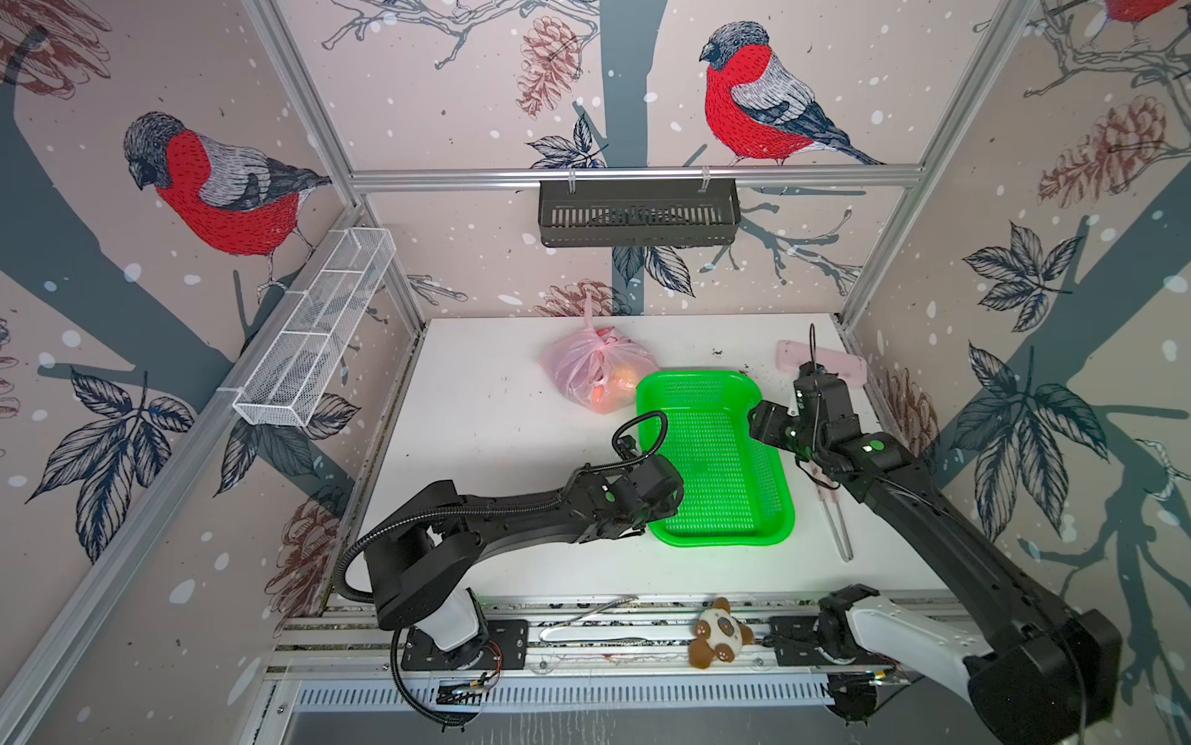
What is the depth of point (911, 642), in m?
0.536
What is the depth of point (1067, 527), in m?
0.660
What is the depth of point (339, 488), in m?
0.941
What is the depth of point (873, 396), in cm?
113.8
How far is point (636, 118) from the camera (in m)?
0.915
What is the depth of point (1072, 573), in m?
0.656
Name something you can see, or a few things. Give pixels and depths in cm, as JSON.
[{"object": "plush panda toy", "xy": [719, 633], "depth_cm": 72.9}, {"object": "black hanging wire basket", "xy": [572, 213], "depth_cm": 97.4}]
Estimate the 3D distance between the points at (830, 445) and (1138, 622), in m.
0.439
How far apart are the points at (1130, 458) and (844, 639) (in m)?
0.435
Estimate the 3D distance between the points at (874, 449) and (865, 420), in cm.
56.7
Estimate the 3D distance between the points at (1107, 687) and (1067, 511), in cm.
35.8
